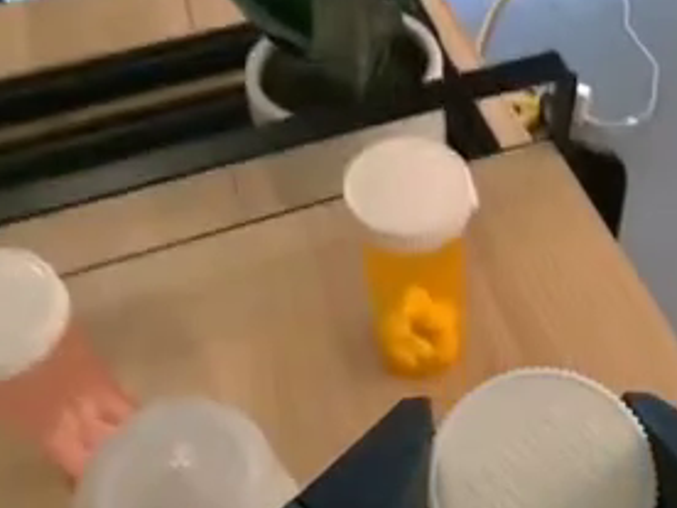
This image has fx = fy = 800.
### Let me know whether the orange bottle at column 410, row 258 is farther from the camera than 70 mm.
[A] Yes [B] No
[A]

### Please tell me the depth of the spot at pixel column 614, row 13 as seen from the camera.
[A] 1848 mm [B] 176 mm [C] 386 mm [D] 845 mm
[A]

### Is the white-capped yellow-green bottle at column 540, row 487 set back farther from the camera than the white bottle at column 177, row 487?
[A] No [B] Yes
[A]

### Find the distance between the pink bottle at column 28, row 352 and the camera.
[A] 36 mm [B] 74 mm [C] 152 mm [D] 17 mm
[C]

